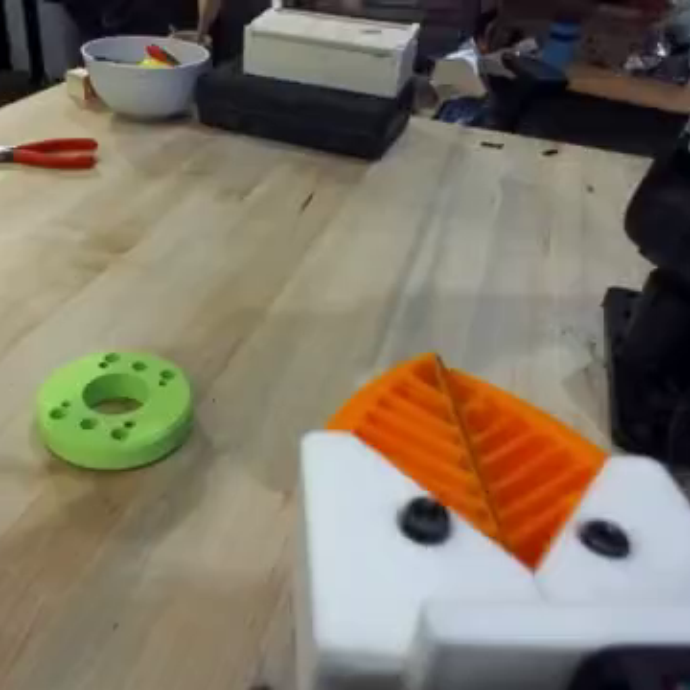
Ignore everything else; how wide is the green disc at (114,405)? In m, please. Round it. 0.08 m.
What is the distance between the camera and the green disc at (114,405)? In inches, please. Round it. 16 in.
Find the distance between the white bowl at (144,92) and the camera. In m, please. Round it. 0.81 m.
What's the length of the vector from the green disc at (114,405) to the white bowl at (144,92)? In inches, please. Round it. 20 in.
